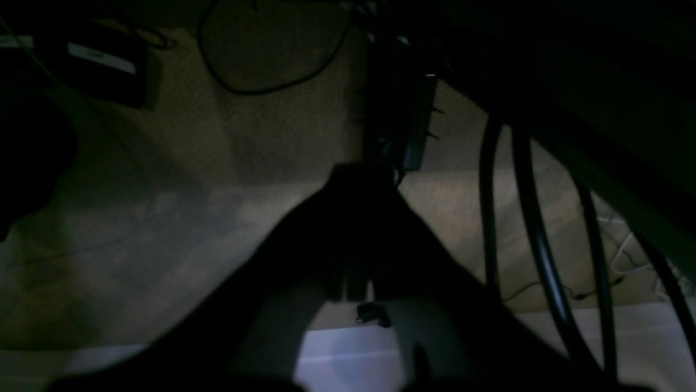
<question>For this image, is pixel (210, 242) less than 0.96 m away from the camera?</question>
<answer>yes</answer>
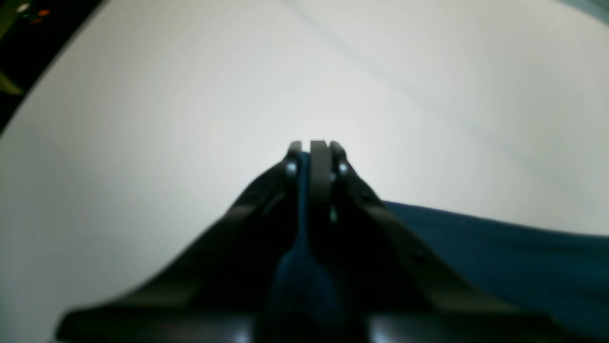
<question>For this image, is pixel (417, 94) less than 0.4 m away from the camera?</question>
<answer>yes</answer>
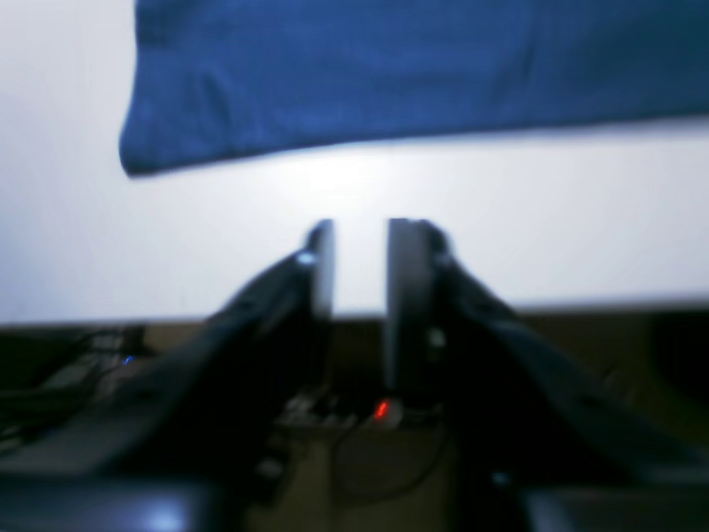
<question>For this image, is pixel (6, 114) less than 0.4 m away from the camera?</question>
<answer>yes</answer>
